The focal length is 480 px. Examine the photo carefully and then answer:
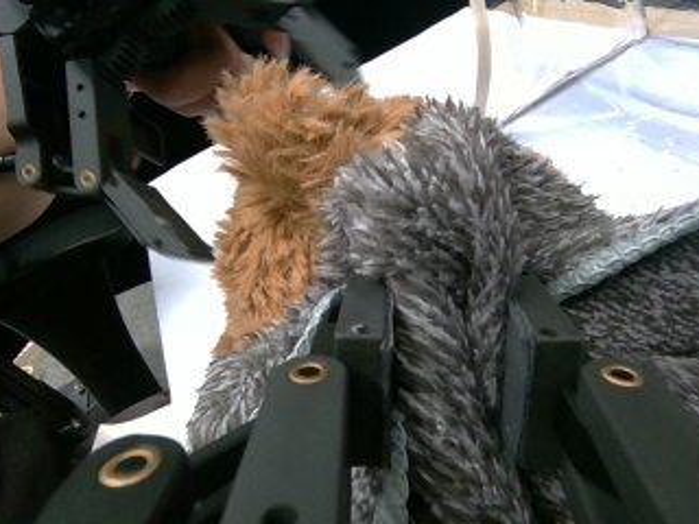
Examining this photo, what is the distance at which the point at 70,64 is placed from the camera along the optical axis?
0.19 m

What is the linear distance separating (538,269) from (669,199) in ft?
0.76

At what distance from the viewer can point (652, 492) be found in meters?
0.05

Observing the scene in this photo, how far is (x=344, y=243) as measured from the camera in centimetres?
9.7

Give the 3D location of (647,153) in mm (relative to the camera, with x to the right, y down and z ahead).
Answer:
(200, -73, 302)

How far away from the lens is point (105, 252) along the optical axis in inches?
18.86

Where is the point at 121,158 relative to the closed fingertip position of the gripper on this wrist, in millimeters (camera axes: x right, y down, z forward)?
(-106, -46, 79)

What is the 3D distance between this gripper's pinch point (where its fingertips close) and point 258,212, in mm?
78

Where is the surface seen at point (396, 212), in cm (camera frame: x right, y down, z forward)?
(0.9, -0.9, 9.1)

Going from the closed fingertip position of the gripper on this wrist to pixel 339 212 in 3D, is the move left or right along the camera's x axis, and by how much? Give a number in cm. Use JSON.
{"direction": "left", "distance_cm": 2.1}

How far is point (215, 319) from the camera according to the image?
1.177ft

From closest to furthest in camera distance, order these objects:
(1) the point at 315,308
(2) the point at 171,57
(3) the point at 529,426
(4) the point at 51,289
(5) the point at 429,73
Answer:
(3) the point at 529,426 < (1) the point at 315,308 < (2) the point at 171,57 < (4) the point at 51,289 < (5) the point at 429,73

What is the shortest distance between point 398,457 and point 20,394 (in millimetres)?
1581

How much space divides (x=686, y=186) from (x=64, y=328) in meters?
0.57

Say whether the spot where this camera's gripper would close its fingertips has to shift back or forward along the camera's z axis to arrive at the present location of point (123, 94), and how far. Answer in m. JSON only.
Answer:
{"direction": "forward", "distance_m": 0.085}

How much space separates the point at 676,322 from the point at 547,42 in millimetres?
486

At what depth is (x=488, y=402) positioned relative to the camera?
0.08 m

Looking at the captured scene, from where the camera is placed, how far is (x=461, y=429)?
3.05 inches

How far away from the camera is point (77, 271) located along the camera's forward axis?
1.564ft

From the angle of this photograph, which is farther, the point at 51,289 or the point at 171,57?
the point at 51,289

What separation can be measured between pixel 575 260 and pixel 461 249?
0.03m

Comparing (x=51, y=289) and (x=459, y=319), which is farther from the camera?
(x=51, y=289)

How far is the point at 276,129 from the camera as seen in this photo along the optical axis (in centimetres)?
15.5

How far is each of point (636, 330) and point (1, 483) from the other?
36.3cm

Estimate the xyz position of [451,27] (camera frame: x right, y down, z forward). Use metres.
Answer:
(0.136, -0.313, 0.621)

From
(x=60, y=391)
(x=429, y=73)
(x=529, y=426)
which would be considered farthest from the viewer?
(x=60, y=391)
